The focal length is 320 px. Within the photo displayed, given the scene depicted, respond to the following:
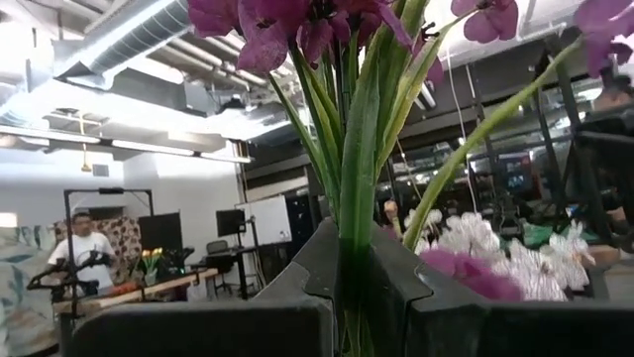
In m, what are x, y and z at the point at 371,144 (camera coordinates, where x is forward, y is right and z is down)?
(0.096, 0.015, -0.011)

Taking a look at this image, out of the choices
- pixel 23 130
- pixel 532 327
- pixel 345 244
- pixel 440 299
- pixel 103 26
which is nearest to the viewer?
pixel 532 327

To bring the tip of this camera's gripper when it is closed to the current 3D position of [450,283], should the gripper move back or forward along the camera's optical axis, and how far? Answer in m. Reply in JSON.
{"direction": "back", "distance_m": 0.045}

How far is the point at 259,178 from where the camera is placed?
215.50 inches

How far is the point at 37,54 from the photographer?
2.670 meters

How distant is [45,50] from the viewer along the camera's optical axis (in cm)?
263.2

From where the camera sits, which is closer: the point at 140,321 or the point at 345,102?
the point at 140,321

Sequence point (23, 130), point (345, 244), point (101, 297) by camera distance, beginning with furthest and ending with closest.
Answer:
point (23, 130) > point (101, 297) > point (345, 244)

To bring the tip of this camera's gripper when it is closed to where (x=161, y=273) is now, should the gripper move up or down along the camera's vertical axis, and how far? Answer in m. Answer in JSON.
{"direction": "down", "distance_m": 0.956}

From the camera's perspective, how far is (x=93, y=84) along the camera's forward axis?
2684 millimetres

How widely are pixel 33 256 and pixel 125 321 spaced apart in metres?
5.034

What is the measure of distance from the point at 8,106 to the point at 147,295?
2138 millimetres

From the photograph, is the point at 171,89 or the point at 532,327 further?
the point at 171,89

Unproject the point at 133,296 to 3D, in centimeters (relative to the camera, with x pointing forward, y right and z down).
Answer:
(275.6, -162.0, 99.1)

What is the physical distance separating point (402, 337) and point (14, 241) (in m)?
5.091

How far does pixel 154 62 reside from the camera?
3.225 meters

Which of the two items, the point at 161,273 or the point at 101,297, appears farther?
the point at 161,273

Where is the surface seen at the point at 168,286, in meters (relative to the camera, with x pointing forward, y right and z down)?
(3.040, -1.442, 0.996)

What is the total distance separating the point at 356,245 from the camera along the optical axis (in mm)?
92

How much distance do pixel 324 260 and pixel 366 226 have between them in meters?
0.022

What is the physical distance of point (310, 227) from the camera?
5211mm

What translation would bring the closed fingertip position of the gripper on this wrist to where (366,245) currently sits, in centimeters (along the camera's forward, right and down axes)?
(-1.8, 0.3, -0.1)

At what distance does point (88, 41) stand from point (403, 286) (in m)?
3.028

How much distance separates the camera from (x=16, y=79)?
10.192ft

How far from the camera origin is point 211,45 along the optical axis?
10.300 ft

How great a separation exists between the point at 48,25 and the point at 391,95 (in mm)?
3612

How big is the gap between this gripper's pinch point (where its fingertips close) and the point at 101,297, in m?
3.355
